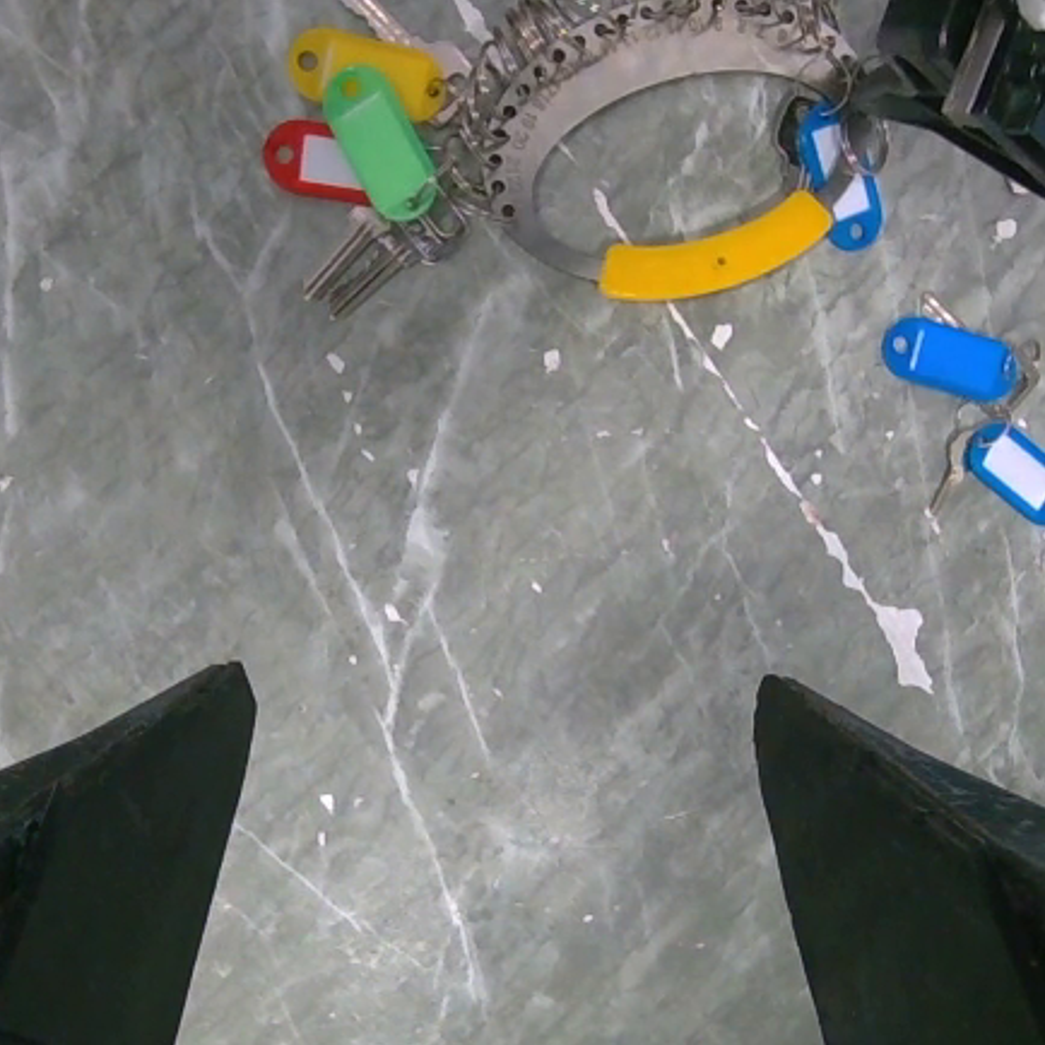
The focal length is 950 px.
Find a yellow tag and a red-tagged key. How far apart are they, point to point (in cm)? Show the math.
Yellow tag: pixel (711, 266), depth: about 30.7 cm
Red-tagged key: pixel (304, 160), depth: about 29.0 cm
Gap in the image plane: about 13.2 cm
Depth gap = 30.7 - 29.0 = 1.7 cm
Straight-line distance = sqrt(gap in the image plane^2 + depth gap^2) = sqrt(13.2^2 + 1.7^2) = 13.3 cm
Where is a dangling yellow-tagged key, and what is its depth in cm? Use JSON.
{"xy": [321, 51], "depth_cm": 28.8}
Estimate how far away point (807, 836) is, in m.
0.129
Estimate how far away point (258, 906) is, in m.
0.318
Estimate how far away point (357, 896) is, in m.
0.323
